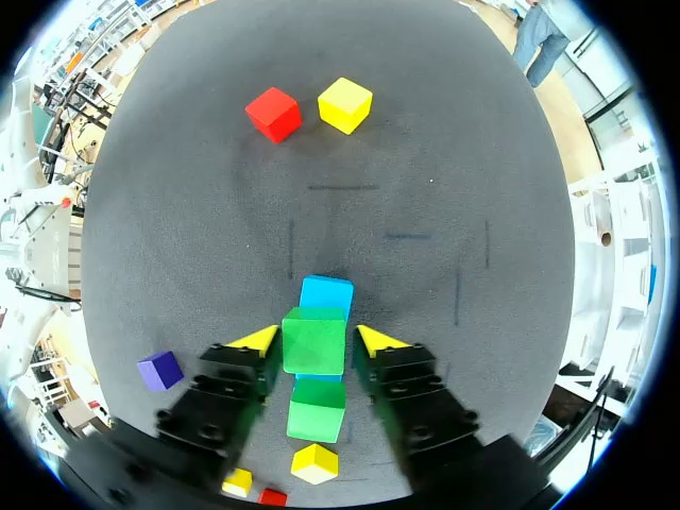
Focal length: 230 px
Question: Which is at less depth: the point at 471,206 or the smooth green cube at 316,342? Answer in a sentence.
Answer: Weighing the point at 471,206 against the smooth green cube at 316,342 for camera distance, the nearer is the smooth green cube at 316,342.

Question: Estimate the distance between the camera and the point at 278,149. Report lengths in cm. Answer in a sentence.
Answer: The point at 278,149 lies at roughly 16.7 centimeters from the camera.

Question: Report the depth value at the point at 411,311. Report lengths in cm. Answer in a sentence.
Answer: The photo places the point at 411,311 at a depth of 15.4 centimeters.

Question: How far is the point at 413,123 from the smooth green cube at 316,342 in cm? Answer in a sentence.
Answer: The smooth green cube at 316,342 lies at a distance from the point at 413,123 of about 18.4 centimeters.

